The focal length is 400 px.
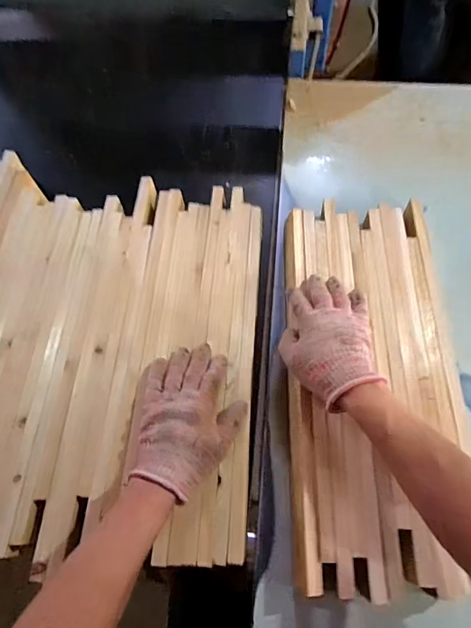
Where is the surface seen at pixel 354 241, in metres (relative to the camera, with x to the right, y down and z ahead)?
(0.176, -0.106, 0.586)

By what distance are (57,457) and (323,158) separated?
0.631 m

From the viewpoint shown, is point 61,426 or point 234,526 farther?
point 61,426

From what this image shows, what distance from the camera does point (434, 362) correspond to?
19.61 inches

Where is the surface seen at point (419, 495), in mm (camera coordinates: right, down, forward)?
(175, 172, 367)

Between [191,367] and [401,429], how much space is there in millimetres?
256

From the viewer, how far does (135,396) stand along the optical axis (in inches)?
20.26

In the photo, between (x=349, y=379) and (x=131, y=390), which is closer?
(x=349, y=379)

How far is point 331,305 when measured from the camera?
504 mm

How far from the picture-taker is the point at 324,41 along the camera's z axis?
92.2 cm

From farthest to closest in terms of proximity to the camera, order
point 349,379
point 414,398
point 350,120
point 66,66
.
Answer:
1. point 66,66
2. point 350,120
3. point 414,398
4. point 349,379

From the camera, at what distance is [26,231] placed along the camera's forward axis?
2.143 ft

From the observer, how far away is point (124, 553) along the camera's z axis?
1.195ft

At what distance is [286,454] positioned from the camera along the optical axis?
0.497 meters

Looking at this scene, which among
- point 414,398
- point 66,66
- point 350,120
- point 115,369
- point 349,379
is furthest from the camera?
point 66,66

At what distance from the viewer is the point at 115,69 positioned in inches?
35.93

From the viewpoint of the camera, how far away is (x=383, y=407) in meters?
0.404

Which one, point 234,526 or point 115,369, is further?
point 115,369

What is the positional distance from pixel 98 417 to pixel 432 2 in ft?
4.933

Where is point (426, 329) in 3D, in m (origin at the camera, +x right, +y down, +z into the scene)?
(0.253, 0.021, 0.519)

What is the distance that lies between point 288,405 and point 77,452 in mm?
270

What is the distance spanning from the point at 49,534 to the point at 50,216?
468 millimetres

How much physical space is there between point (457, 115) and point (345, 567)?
782 millimetres
